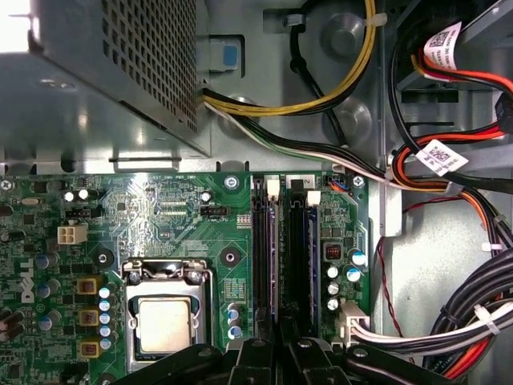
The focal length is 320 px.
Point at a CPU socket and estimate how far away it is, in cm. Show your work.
Position in the image: (168, 292)
Opposite edges: (125, 315), (213, 310)
Span in the image = √((213 - 125)² + (315 - 310)²) = 88 px
Real span ≈ 5.0 cm
Depth = focal length · real span / span in the image = 320 · 5.0 / 88 = 18.2 cm
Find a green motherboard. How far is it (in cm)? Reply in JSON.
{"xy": [127, 269], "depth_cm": 18.1}
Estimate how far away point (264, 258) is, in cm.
16.3
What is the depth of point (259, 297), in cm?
16.1
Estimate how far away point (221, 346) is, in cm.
18.4
